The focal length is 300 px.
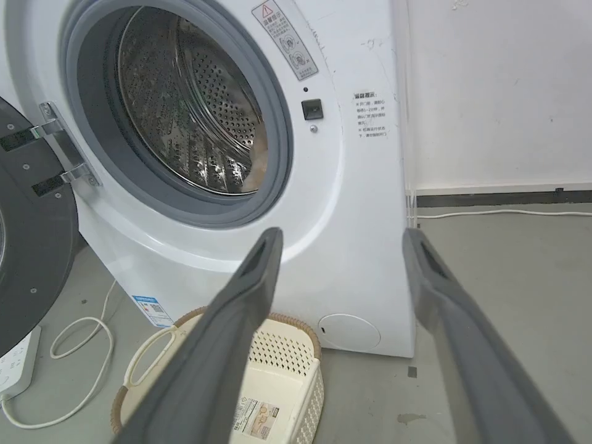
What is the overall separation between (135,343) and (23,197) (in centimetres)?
46.0

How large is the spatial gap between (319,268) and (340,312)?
0.344ft

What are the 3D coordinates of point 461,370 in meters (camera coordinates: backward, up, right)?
(-0.063, -0.033, 0.036)

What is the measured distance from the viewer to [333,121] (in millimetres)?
336

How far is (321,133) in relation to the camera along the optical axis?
35.0cm

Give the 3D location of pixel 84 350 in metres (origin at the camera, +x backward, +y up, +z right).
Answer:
(-0.810, -0.323, -0.531)

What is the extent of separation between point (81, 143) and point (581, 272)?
0.992 meters

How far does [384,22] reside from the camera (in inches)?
9.92

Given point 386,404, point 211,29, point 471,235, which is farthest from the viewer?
point 471,235

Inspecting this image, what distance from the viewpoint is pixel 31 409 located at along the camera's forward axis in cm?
69.8

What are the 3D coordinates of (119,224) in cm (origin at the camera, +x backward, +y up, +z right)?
(-57.1, -0.3, -31.0)

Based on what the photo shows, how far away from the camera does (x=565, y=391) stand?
0.430m

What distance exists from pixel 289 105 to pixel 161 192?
0.992 ft

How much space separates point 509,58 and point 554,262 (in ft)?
1.590

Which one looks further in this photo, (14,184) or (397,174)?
(14,184)

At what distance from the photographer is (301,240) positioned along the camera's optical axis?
17.81 inches

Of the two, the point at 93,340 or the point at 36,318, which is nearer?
the point at 36,318

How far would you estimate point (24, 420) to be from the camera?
0.678 m

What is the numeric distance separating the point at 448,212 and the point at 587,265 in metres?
0.365

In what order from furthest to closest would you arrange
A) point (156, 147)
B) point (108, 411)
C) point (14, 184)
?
point (108, 411) > point (156, 147) > point (14, 184)

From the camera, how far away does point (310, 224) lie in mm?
433

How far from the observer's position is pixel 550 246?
667 millimetres
